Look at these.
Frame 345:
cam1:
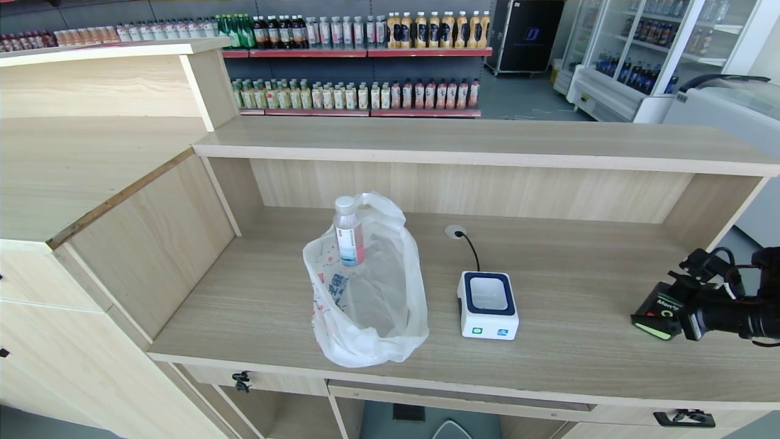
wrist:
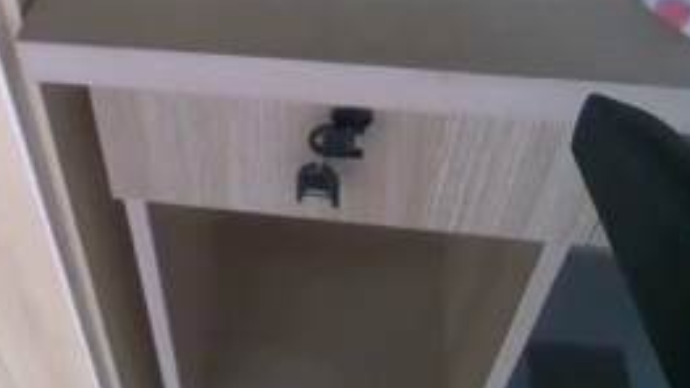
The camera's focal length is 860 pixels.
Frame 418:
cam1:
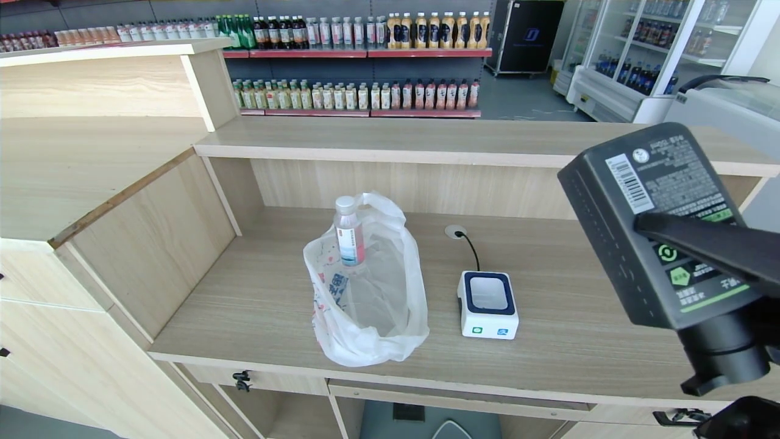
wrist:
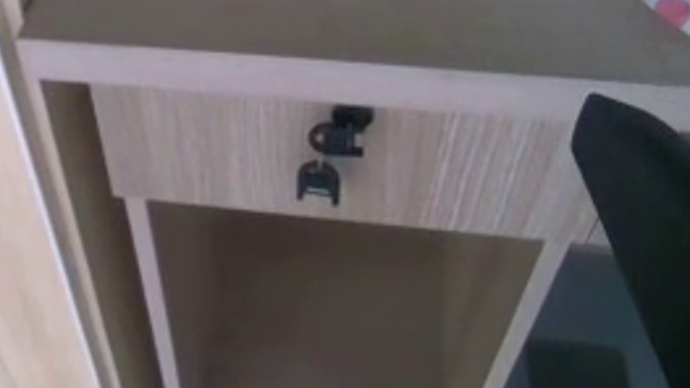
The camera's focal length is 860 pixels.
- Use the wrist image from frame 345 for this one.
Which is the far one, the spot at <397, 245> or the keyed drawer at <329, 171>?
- the spot at <397, 245>
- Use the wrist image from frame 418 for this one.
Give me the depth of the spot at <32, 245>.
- about 56.8 cm
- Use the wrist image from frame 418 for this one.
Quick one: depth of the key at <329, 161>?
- about 50.0 cm
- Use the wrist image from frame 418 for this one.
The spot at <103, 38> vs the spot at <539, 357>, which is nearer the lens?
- the spot at <103, 38>
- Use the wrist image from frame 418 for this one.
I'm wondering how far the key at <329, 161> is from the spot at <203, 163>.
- about 7.6 cm
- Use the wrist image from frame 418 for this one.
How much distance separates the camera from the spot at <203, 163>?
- about 51.0 cm
